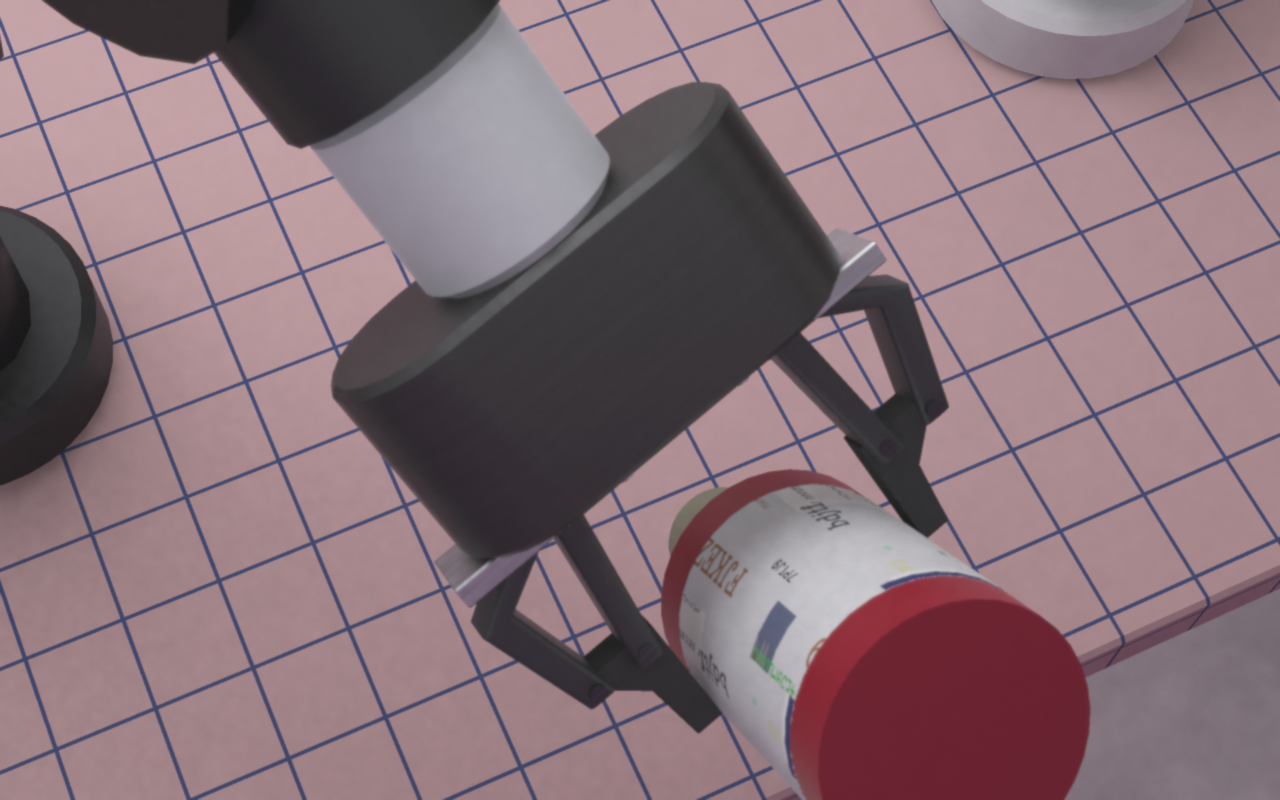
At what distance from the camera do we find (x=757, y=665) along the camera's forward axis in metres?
0.45

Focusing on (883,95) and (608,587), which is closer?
(608,587)

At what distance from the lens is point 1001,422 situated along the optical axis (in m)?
0.70

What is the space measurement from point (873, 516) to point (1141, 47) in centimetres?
34.4

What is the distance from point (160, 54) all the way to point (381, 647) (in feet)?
0.96

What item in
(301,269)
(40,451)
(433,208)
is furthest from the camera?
(301,269)

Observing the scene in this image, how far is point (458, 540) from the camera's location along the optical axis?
449 millimetres

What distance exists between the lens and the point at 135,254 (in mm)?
720

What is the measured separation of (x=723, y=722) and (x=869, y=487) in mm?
99

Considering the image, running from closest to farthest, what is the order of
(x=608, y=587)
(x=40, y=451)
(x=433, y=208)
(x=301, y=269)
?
(x=433, y=208) < (x=608, y=587) < (x=40, y=451) < (x=301, y=269)

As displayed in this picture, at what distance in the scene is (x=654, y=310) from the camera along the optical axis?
1.415 ft

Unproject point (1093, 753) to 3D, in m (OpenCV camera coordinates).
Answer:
(0.313, 0.244, 1.372)

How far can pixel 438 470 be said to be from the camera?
0.43m

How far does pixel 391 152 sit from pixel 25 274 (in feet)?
1.02

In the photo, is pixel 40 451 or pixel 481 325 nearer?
pixel 481 325

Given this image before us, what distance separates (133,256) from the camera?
720mm

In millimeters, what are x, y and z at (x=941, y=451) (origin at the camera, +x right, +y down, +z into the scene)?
(105, 18, 693)

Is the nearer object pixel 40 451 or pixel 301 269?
pixel 40 451

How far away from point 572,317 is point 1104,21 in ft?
1.24

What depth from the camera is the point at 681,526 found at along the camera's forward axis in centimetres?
54.9

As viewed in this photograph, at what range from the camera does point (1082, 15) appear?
0.73 m

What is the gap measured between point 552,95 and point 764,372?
0.960ft

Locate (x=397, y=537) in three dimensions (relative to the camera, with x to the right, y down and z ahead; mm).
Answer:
(-82, 47, 674)
